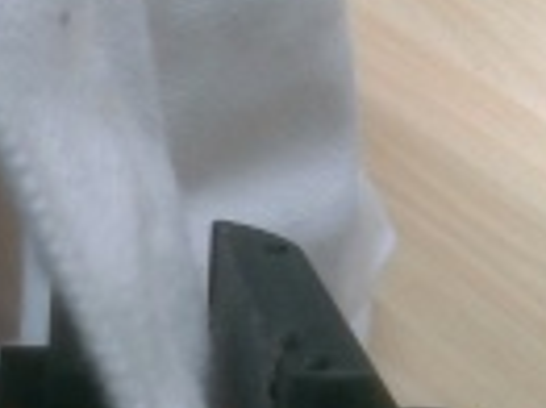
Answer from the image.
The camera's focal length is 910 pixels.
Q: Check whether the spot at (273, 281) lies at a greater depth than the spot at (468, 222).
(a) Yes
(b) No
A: (b) No
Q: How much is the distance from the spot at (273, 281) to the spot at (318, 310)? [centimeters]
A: 0.7 cm.
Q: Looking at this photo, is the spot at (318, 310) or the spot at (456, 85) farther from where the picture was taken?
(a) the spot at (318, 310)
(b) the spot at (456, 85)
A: (b) the spot at (456, 85)
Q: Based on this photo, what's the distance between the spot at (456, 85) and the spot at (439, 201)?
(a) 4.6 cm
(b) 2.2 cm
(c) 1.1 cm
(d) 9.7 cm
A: (a) 4.6 cm
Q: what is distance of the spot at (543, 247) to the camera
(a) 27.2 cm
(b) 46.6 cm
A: (a) 27.2 cm
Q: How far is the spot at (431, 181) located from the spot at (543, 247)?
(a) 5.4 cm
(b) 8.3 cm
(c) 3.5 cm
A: (c) 3.5 cm
